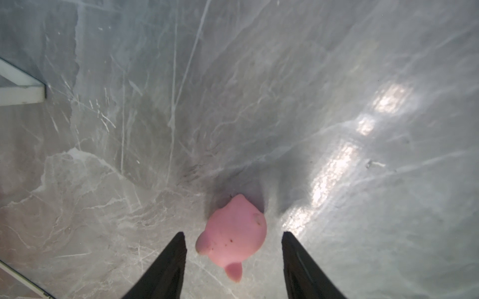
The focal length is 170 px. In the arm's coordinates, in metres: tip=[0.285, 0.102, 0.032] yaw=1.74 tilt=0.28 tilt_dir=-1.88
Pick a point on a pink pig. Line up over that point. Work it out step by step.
Pink pig: at (232, 238)
Spot straight below the gripper: (235, 241)
Error right in the picture ≈ -0.001 m
Error up in the picture ≈ 0.004 m
Picture right, in the arm's axes = (cos(yaw), sin(yaw)) = (cos(1.74), sin(1.74)) = (-0.168, 0.986)
Picture up, in the arm's axes = (-sin(yaw), cos(yaw)) = (-0.986, -0.168)
Move = error right × picture right + error up × picture up = -0.001 × (-0.168, 0.986) + 0.004 × (-0.986, -0.168) = (-0.004, -0.002) m
New position = tip + move = (0.285, 0.102) + (-0.004, -0.002) = (0.281, 0.100) m
Length of the move = √((-0.004)² + (-0.002)²) = 0.004 m
Lined up already (within 0.02 m)? 0.004 < 0.02, so yes
